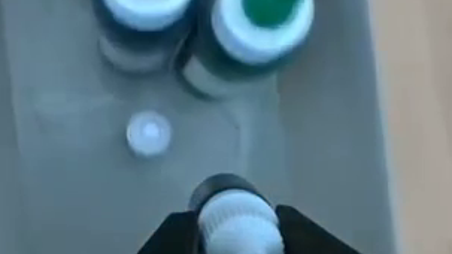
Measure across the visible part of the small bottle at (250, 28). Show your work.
Physical span ≈ 2.7 cm
Endpoints: (213, 4), (292, 55)
Span in pixels = √((292 − 213)² + (55 − 4)²) = 94 px
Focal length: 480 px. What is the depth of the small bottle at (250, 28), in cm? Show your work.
Depth = focal length × physical span / span in pixels = 480 × 2.7 / 94 = 13.8 cm
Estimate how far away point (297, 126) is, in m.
0.221
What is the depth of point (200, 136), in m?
0.226
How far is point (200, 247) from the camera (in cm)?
9.1
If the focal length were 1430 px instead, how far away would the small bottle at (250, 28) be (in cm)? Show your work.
Depth = focal length × physical span / span in pixels = 1430 × 2.7 / 94 = 41.1 cm
